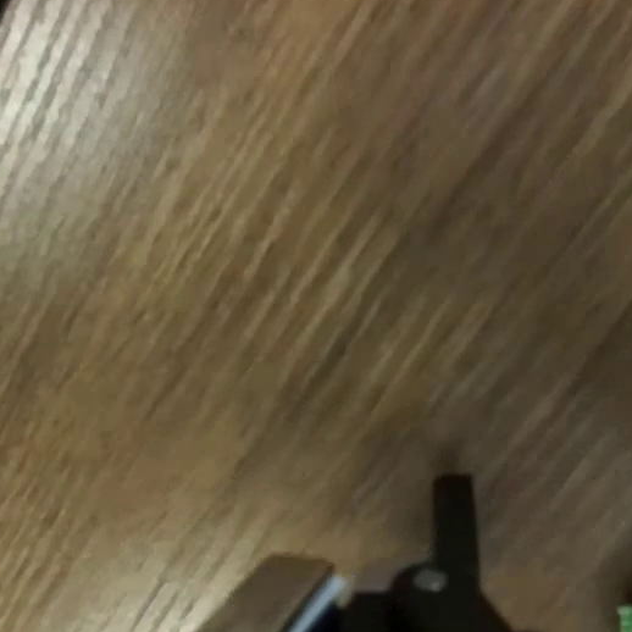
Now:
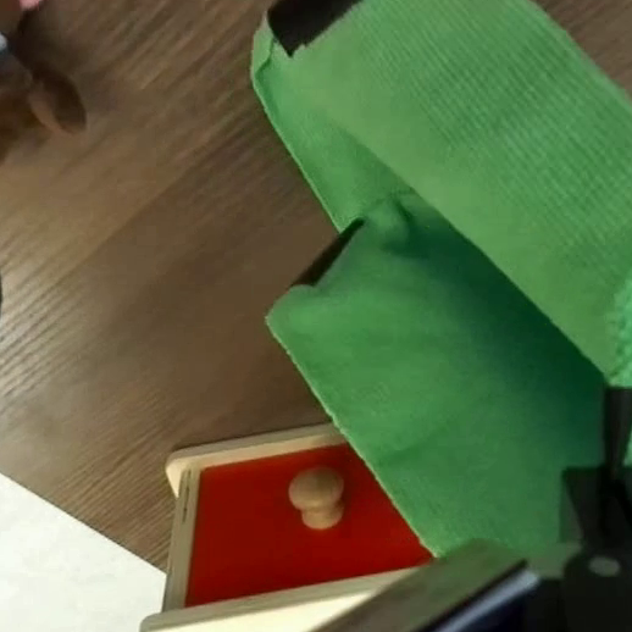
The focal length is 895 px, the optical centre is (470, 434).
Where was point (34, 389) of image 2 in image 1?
out of view
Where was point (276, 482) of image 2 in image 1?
out of view
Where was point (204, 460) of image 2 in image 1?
out of view
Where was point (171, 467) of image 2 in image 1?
out of view
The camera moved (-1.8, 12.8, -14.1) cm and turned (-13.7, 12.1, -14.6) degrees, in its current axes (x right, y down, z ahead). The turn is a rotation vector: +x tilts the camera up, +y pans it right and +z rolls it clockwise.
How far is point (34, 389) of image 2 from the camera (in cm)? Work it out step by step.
Match in image 1: out of view, so can't triangulate
Depth by eye ≈ 40.3 cm
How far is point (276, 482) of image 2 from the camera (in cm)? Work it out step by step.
Match in image 1: out of view, so can't triangulate
Depth by eye ≈ 42.3 cm
